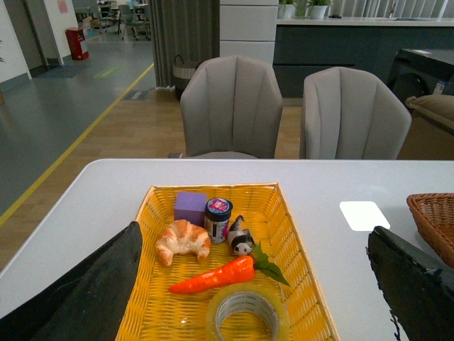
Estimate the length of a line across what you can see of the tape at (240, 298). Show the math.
Real size ≈ 10.6 cm
Opposite edges: (207, 311), (286, 311)
Size in the image = 286 - 207 = 79 px
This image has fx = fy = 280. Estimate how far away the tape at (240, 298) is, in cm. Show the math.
Depth = focal length · real size / size in the image = 280 · 10.6 / 79 = 37.6 cm
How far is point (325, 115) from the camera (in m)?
1.10
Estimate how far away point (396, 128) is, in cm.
109.5
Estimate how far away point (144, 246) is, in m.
0.48
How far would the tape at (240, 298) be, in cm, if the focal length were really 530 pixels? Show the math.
Depth = focal length · real size / size in the image = 530 · 10.6 / 79 = 71.1 cm
